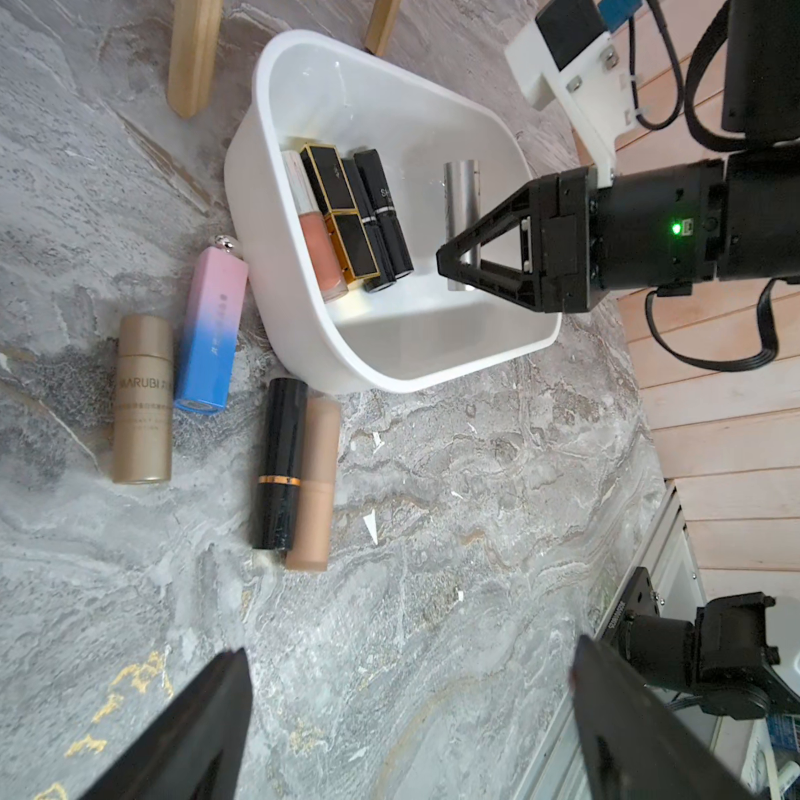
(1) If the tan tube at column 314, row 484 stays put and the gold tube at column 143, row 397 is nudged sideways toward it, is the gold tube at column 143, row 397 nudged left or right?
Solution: right
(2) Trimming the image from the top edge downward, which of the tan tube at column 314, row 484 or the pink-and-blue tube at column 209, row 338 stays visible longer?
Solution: the tan tube
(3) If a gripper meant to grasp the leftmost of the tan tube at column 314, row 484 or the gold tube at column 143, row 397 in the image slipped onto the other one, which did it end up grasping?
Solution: the tan tube
